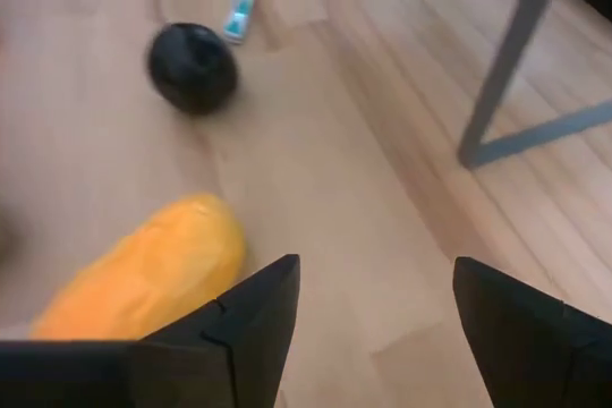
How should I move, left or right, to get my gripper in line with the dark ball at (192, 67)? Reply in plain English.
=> The dark ball at (192, 67) is positioned to the gripper's left.
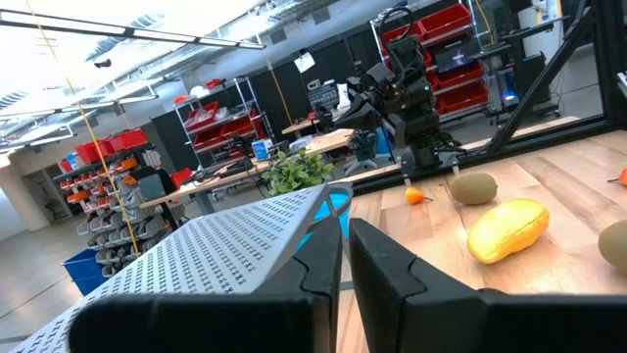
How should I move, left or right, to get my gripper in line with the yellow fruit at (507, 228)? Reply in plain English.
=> The yellow fruit at (507, 228) is positioned to the gripper's right.
